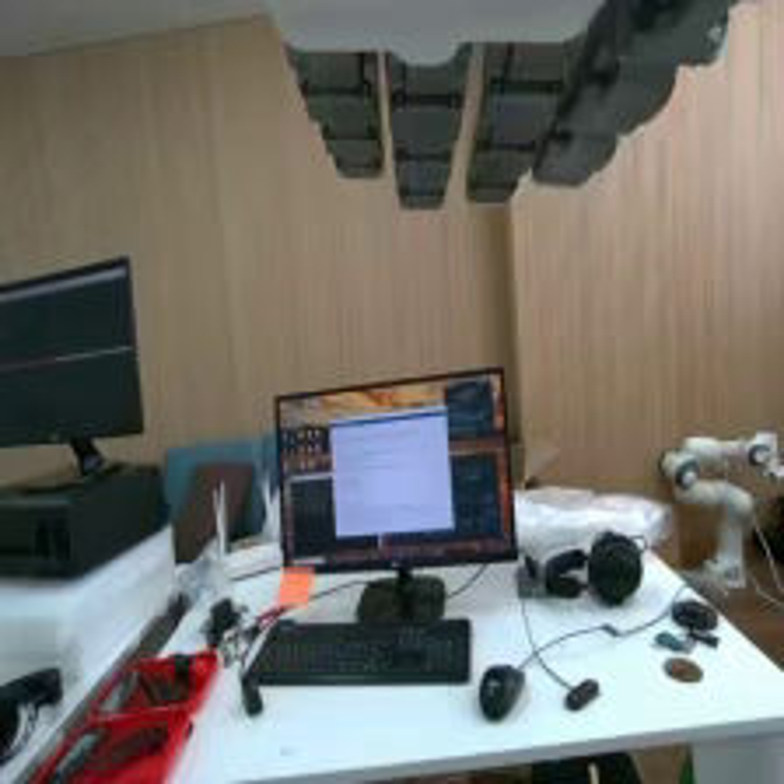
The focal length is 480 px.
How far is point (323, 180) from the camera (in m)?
2.550
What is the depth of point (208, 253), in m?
2.554
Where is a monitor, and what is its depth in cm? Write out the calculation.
Pixel: (393, 470)
Opposite edges: (284, 503), (507, 486)
Size in pixels = √((507 - 284)² + (503 - 486)²) = 224 px
Actual size ≈ 49.9 cm
Distance = focal length · actual size / size in pixels = 480 · 49.9 / 224 = 106.9 cm
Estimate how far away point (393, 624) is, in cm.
99.4
